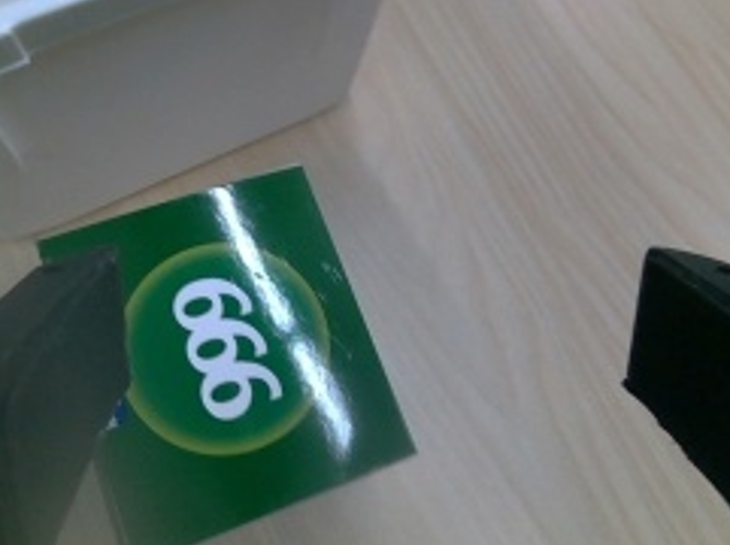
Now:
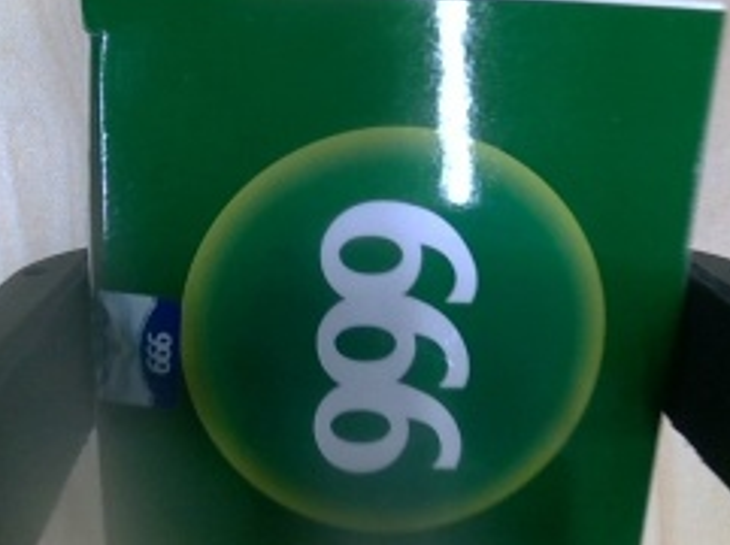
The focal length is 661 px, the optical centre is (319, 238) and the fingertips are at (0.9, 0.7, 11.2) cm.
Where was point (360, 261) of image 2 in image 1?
[194, 310]
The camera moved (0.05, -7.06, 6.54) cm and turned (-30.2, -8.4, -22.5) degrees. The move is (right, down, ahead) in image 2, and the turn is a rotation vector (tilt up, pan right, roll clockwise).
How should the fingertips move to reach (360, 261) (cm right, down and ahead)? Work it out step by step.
In image 1: (194, 310)
Lens distortion: small
With the camera's turn undone = (194, 310) rotated by (30.2, 8.4, 22.5) degrees = (338, -86)
Shift in y = -86 − 261 = -347 px
Pixels from centre = -86 − 238 = -324 px
Depth = (focal length × move down − pixels from centre × move ahead) / shift = (661 × (-7.06) − (-324) × 6.54) / (-347) = (-4666.66 − (-2118.96)) / (-347) = -2547.7 / (-347) = 7.3 cm
Right of the camera = (x − centre x) × depth / focal length = (360 − 319) × 7.3 / 661 = 0.5 cm
Down from the camera = (y − centre y) × depth / focal length = (261 − 238) × 7.3 / 661 = 0.3 cm
Offset = (right, down, depth) − fingertips = (0.5, 0.3, 7.3) − (0.9, 0.7, 11.2) = (-0.4, -0.4, -3.9) cm
If I closed now, would that point be between the fingertips? maybe
